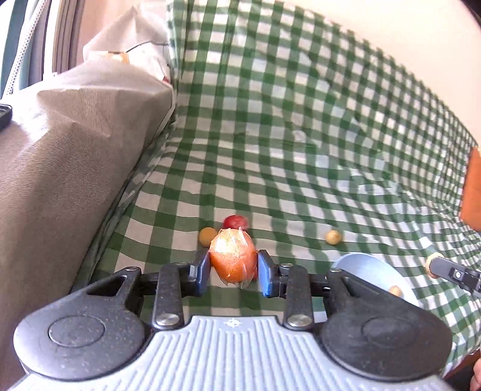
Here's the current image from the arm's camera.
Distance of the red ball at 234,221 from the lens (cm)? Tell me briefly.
Approximately 31.2 centimeters.
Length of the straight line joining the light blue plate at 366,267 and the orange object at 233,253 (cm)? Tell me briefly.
Approximately 29.4 centimeters.
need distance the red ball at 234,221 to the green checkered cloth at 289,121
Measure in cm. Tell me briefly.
Approximately 35.4 centimeters.
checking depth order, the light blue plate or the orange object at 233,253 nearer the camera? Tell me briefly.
The orange object, I think.
